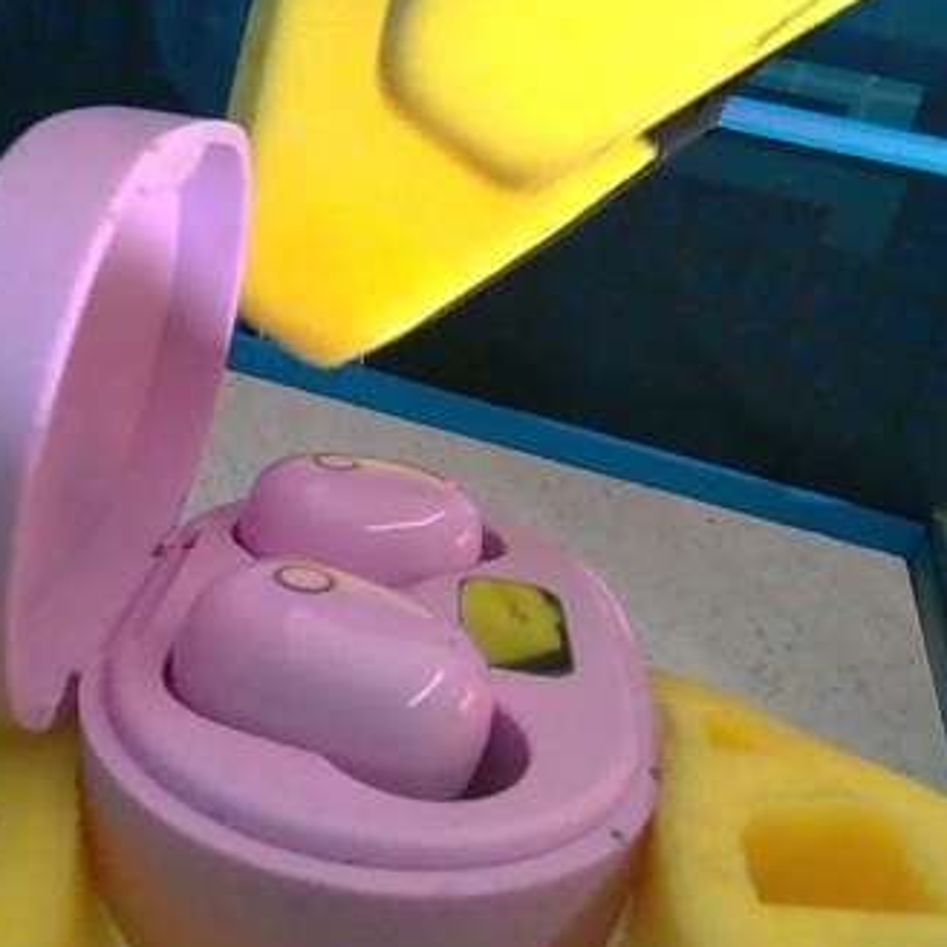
Question: Does moving the lid a short way to the right in the image take it farther from the small pink plastic earbud @ 304,656?
Answer: no

Question: Scanning the photo from left to right, which object comes up first: the small pink plastic earbud @ 304,656 or the lid?
Answer: the lid

